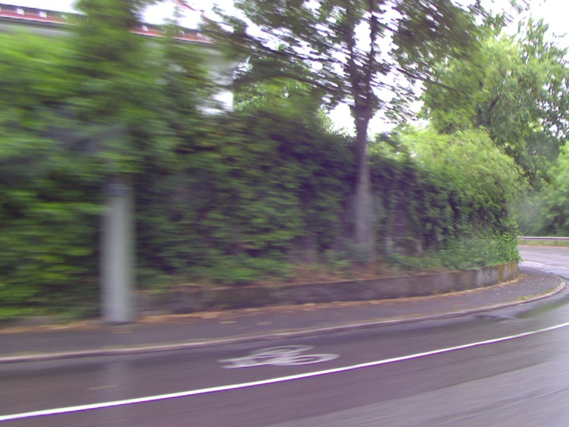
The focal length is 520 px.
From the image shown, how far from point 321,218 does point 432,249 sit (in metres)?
3.83

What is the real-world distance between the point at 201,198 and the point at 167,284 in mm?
1666

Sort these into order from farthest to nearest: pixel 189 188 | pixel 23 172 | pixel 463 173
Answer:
1. pixel 463 173
2. pixel 189 188
3. pixel 23 172

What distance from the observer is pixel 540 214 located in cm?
4596

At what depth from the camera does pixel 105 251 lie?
809 cm

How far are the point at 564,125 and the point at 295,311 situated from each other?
18.6 meters

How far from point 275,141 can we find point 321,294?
10.1 feet

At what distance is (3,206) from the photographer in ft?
26.0

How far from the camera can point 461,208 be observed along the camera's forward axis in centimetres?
1510

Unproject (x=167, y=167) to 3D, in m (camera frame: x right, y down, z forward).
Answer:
(-1.95, -0.75, 9.40)

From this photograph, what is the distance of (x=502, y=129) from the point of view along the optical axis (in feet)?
58.2

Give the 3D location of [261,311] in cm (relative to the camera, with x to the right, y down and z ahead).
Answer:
(-38, 162, 913)

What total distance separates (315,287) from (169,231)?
9.42 feet

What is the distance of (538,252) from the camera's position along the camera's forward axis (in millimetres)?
32722

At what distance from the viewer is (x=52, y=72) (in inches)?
303

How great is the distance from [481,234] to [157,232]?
35.6 feet

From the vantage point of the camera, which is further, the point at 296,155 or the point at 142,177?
the point at 296,155

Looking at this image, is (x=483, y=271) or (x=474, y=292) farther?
(x=483, y=271)

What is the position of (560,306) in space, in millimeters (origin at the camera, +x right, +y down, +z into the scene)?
(5802, 1889, 10264)

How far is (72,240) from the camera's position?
8225 mm

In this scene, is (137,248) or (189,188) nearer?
(137,248)

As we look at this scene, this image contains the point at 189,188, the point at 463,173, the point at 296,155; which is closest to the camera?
the point at 189,188

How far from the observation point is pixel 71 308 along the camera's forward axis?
829 cm
